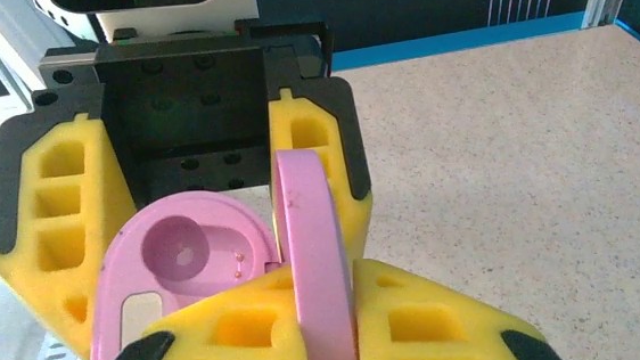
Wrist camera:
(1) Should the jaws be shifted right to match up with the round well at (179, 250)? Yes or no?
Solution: No.
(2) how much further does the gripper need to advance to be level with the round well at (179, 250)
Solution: Roughly 14 millimeters ahead of the tips.
